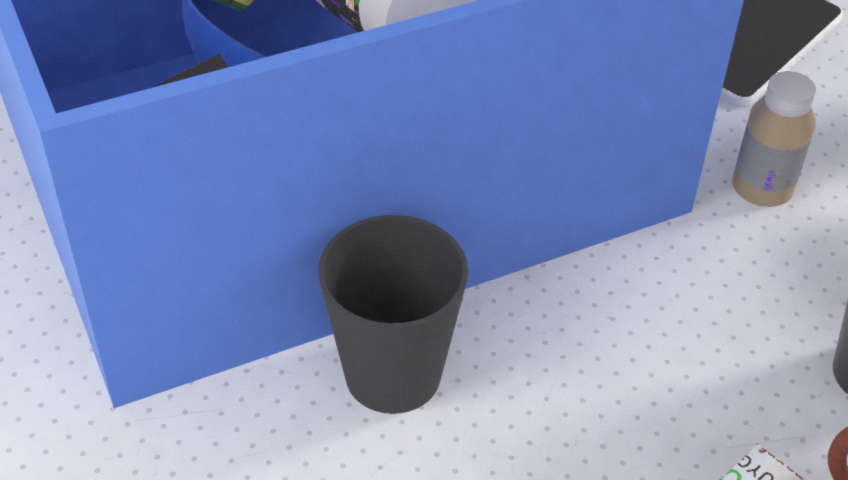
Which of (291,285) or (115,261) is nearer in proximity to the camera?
(115,261)

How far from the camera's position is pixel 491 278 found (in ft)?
2.756

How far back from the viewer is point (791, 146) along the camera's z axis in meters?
0.849

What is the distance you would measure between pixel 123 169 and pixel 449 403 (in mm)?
247

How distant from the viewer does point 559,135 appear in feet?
2.524

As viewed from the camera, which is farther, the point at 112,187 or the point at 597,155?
the point at 597,155

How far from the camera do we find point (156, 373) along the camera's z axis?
763 mm

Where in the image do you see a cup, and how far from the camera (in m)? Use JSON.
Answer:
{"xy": [393, 289], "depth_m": 0.779}

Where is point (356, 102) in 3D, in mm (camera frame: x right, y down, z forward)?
(-35, -72, 680)

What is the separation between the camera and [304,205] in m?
0.717

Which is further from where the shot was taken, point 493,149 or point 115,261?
point 493,149

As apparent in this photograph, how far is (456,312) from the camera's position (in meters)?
0.718

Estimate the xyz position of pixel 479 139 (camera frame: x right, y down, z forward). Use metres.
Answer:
(0.031, -0.057, 0.741)

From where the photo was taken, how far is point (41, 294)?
826 millimetres

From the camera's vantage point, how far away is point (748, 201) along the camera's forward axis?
2.931 ft

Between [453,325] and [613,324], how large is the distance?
0.136 m

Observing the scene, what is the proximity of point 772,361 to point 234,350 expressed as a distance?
32.7 centimetres

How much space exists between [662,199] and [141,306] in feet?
1.145
